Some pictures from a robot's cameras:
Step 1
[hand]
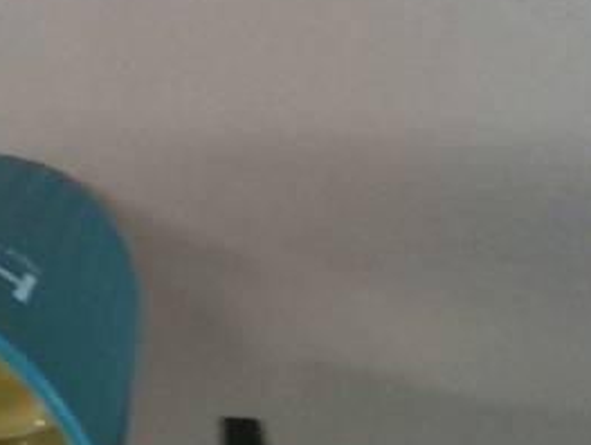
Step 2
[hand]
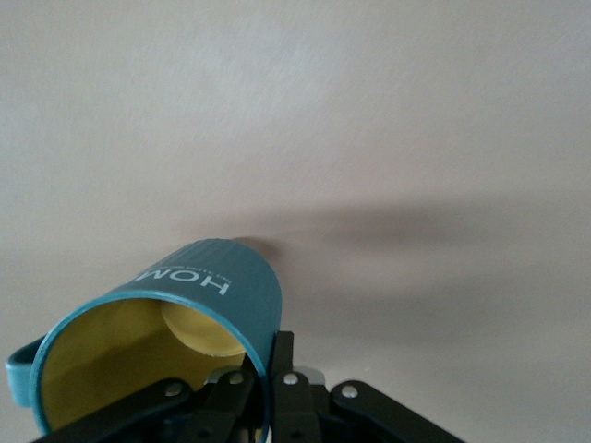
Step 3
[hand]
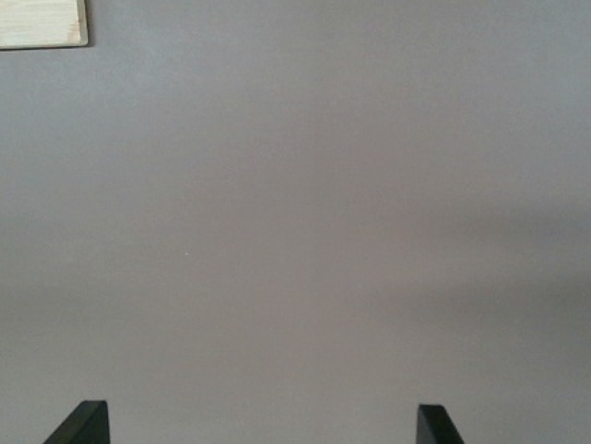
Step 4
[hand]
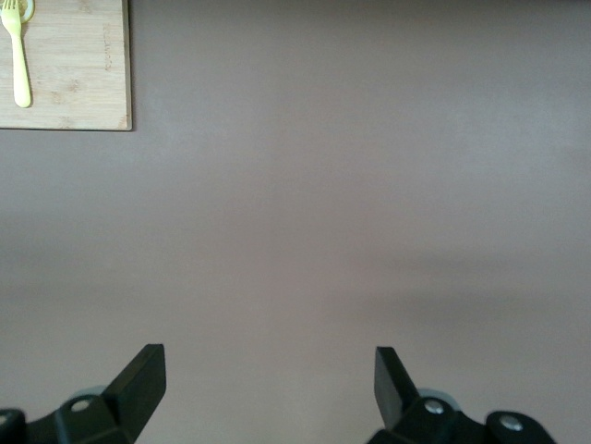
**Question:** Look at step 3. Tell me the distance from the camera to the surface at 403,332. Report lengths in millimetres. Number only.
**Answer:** 576

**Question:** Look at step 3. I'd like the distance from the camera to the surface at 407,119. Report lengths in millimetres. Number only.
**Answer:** 526

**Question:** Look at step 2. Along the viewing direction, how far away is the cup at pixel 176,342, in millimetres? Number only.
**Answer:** 204

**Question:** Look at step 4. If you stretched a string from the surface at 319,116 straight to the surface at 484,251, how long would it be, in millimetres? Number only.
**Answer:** 355

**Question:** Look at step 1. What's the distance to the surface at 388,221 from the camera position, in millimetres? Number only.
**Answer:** 214

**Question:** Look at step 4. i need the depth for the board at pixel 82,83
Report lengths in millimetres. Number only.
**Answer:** 549

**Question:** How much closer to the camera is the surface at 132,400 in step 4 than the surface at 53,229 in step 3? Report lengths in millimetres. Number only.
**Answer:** 461

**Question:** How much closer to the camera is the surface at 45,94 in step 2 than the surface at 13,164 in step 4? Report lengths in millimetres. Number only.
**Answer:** 353

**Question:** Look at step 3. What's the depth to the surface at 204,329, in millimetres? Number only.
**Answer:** 594

